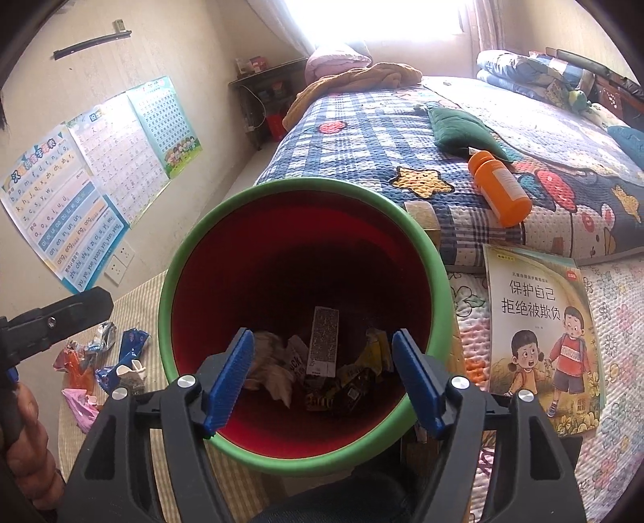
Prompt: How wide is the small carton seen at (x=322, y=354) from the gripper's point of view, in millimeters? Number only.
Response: 37

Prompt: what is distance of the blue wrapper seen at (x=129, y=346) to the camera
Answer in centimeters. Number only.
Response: 29.3

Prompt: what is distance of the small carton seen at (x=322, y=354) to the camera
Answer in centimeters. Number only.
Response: 31.6

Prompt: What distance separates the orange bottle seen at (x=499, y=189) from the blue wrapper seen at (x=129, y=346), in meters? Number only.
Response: 0.596

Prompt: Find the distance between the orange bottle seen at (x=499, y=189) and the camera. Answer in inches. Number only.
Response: 10.1

